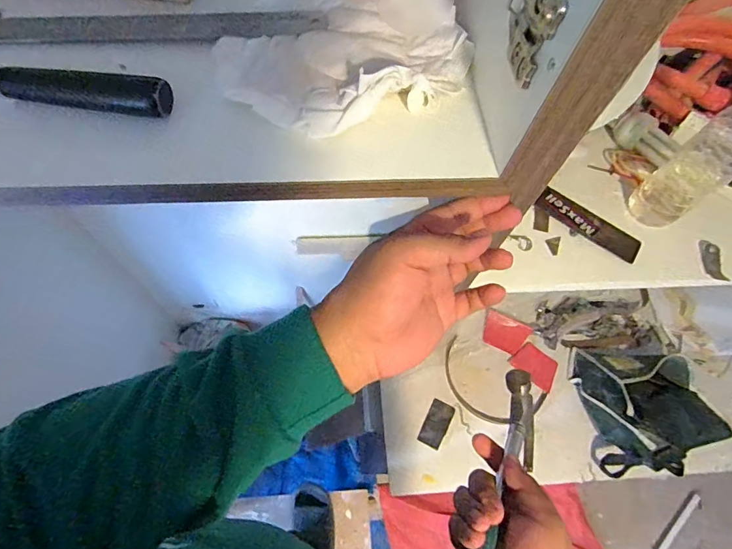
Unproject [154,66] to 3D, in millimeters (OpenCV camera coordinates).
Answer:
(-157, -154, 308)

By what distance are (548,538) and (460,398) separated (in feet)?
2.28

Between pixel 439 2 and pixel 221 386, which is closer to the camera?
pixel 221 386

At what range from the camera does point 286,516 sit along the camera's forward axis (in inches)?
47.72

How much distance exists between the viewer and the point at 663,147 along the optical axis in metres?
0.54

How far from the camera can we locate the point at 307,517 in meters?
1.22

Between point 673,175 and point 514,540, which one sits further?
point 673,175

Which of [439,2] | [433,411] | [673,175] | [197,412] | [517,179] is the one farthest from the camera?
[433,411]

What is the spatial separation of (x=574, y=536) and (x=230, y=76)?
6.461ft

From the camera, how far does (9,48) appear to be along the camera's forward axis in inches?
12.00

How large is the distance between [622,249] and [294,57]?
0.43 metres

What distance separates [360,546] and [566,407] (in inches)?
26.08

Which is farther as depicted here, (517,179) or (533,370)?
(533,370)

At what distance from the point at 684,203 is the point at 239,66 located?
18.87 inches

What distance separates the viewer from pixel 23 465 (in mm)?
236

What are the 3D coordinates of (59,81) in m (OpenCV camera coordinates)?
(-0.204, -0.128, 0.275)

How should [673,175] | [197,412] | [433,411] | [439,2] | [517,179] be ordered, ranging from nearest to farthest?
[197,412]
[517,179]
[439,2]
[673,175]
[433,411]

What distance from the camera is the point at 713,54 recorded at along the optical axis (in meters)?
0.60

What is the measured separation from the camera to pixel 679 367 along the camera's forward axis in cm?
98.0

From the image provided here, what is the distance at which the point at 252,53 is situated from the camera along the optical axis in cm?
31.1

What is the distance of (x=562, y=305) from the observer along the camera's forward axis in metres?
1.14

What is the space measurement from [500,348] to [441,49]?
2.881 feet

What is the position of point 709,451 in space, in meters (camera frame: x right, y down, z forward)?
(0.790, 0.405, 1.049)
